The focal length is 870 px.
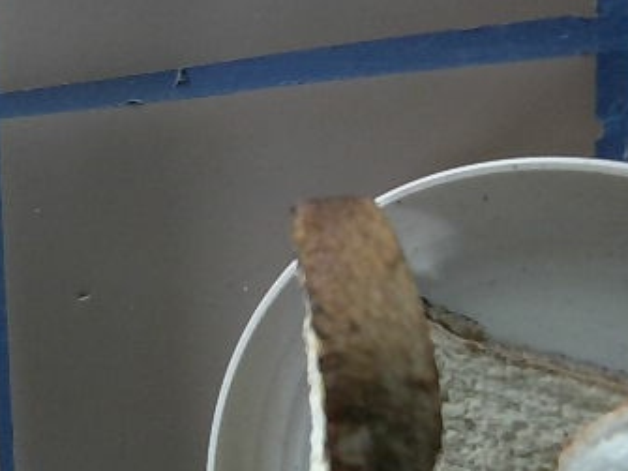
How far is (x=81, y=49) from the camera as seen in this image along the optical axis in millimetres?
312

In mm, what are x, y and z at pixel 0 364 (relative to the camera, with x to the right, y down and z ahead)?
(-127, 52, 348)

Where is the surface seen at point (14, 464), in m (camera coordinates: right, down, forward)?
(-0.122, 0.093, 0.347)

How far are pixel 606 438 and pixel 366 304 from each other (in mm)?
89

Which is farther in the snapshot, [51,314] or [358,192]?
[51,314]

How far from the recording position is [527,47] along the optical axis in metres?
0.224

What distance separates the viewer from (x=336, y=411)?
126 mm

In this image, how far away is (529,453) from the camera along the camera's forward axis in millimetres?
208

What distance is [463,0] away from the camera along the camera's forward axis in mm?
233

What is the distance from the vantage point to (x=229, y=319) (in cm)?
28.2

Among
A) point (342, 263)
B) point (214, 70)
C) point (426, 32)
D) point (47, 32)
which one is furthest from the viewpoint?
point (47, 32)

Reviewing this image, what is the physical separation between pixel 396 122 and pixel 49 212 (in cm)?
14.9

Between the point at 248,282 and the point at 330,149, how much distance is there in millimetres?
52

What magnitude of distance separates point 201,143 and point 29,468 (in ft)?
0.512

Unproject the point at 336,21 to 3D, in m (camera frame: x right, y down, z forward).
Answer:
(0.006, -0.062, 0.255)

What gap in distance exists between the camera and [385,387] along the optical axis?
12.9cm

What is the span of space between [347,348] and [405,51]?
5.28 inches

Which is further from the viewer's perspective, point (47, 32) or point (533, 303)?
point (47, 32)

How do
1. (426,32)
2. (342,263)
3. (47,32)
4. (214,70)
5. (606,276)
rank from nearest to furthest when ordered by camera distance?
(342,263) < (606,276) < (426,32) < (214,70) < (47,32)

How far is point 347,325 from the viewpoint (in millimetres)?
131

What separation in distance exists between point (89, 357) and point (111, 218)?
53 millimetres

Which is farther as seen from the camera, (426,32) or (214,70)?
(214,70)

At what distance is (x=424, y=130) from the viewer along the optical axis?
241 millimetres
